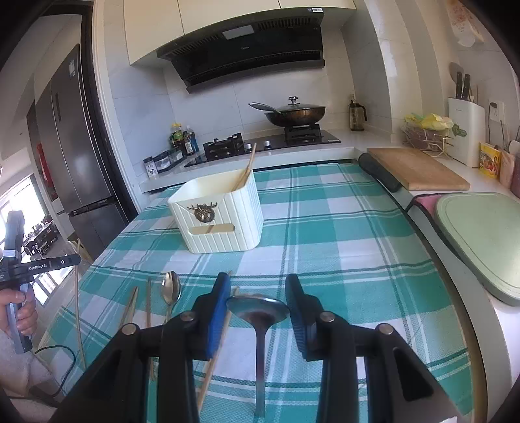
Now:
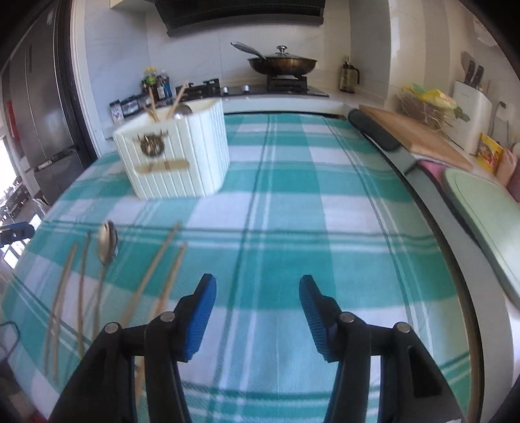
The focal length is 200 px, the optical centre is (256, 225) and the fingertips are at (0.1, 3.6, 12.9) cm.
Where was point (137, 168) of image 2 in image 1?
[192, 230]
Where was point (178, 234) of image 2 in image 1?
[231, 280]
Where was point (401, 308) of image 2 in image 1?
[399, 320]
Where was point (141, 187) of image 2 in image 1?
[195, 244]
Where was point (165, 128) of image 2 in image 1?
[214, 201]
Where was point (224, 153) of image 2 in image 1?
[259, 214]
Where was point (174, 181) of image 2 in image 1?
[222, 239]
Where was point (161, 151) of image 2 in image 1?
[212, 218]
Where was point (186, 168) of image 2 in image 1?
[232, 230]
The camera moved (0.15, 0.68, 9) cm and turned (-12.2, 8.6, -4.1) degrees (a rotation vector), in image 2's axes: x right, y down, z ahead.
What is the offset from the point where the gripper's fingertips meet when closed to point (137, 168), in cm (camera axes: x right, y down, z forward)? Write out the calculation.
Match in image 1: (192, 230)
Lens distortion: too large to triangulate
Estimated depth ≈ 25.6 cm
Right of the camera ≈ -18.1 cm
Down from the camera ≈ -8.6 cm
Offset = (right, down, depth) − fingertips = (-18.1, -8.6, 25.6) − (0.1, 3.6, 12.9) = (-18.2, -12.2, 12.7) cm
Would the fingertips close on that exact spot? no
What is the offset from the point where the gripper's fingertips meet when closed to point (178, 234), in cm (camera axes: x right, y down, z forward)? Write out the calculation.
Match in image 1: (231, 280)
Lens distortion: too large to triangulate
Estimated depth ≈ 24.1 cm
Right of the camera ≈ -9.9 cm
Down from the camera ≈ 1.1 cm
Offset = (right, down, depth) − fingertips = (-9.9, 1.1, 24.1) − (0.1, 3.6, 12.9) = (-10.0, -2.5, 11.2) cm
Would the fingertips close on that exact spot? no
